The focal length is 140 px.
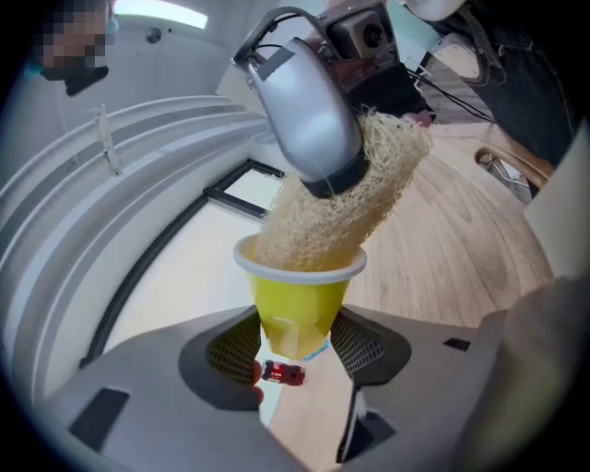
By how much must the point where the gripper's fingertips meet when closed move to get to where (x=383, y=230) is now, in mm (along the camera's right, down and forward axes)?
(194, -72, 175)

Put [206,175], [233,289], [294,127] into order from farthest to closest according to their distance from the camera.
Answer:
1. [206,175]
2. [233,289]
3. [294,127]

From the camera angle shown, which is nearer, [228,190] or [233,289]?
[233,289]

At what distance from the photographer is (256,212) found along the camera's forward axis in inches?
47.49

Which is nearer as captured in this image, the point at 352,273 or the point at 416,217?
the point at 352,273

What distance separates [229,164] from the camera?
4.506ft

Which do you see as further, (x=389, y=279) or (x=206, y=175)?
(x=206, y=175)

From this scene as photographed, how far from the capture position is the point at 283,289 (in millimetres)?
70

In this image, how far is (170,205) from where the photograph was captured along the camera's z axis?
80.9 centimetres

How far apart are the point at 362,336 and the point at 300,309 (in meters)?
0.043

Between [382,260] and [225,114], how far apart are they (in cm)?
188.3

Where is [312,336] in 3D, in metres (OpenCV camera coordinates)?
(0.014, 0.072, 0.090)

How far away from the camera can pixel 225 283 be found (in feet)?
2.777

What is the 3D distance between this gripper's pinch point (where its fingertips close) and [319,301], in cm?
4.2

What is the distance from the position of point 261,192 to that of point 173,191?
2.875 feet

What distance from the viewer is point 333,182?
0.040 metres

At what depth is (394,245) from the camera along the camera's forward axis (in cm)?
23.8

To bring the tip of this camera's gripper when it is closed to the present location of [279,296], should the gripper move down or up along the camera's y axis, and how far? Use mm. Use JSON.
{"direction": "up", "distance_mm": 22}

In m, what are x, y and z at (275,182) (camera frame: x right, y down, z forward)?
(-0.248, -0.724, 1.714)

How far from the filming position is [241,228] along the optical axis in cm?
116.5

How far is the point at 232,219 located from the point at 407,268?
1255mm

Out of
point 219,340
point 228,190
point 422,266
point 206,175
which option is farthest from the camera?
point 228,190

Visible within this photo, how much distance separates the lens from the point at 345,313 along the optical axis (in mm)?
89

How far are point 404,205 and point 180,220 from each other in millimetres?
1323

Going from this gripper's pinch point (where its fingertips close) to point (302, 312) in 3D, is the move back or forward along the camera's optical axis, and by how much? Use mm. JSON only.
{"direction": "back", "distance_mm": 35}

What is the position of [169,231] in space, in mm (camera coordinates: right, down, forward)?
(-935, -49, 838)

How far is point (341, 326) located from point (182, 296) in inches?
38.88
